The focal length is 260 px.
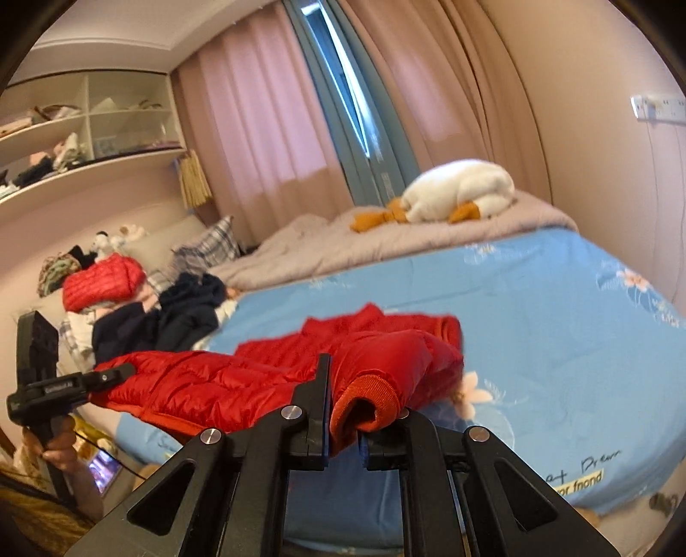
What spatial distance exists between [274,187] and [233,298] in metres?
0.941

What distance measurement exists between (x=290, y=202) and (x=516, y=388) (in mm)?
1728

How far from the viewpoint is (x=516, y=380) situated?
0.993ft

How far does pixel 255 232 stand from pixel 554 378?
75.94 inches

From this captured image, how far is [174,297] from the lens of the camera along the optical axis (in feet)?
2.914

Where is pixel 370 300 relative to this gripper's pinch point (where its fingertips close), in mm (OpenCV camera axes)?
(74, -22, 566)

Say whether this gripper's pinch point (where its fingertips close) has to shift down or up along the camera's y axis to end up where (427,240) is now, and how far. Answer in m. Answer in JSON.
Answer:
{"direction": "up", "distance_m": 0.223}

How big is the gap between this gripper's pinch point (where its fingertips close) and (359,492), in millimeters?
221

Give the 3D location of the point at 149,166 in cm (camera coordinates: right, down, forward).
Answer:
(-142.5, -95.0, 140.3)

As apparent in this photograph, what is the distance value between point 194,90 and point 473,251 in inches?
88.61

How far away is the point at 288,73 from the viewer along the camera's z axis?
4.138 feet

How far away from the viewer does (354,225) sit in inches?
48.94

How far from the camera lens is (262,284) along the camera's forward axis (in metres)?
1.100

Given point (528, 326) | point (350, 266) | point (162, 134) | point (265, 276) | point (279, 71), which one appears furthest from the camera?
point (162, 134)

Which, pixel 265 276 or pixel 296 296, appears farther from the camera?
pixel 265 276

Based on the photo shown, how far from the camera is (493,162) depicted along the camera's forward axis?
1230mm

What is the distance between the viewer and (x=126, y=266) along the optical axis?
2.871 ft

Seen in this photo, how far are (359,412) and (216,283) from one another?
1.192 m

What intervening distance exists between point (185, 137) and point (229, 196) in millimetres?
700

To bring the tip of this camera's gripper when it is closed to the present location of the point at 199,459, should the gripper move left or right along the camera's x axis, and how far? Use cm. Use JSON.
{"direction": "left", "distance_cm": 4.0}

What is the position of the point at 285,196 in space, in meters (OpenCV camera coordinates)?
(-0.385, -0.672, 1.706)

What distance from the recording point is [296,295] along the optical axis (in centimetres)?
90.2

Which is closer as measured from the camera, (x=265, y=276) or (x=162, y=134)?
(x=265, y=276)

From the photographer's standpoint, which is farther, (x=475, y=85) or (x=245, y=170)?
(x=245, y=170)

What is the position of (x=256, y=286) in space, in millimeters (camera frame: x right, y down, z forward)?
(-374, -34, 1115)

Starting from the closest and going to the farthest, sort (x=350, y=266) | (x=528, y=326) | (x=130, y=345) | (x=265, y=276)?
(x=528, y=326)
(x=130, y=345)
(x=350, y=266)
(x=265, y=276)

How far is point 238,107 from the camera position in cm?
142.9
